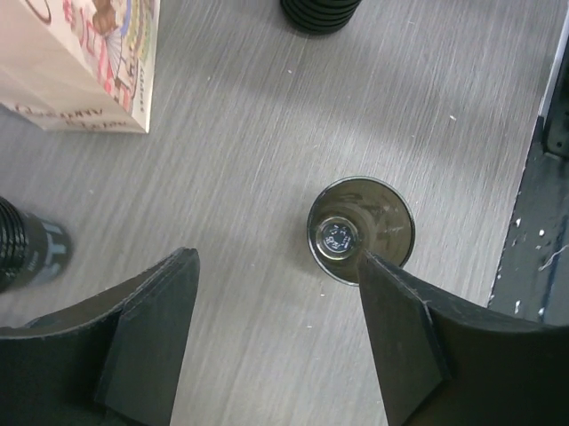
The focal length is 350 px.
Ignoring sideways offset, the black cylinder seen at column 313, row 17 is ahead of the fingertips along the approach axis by 12 inches.
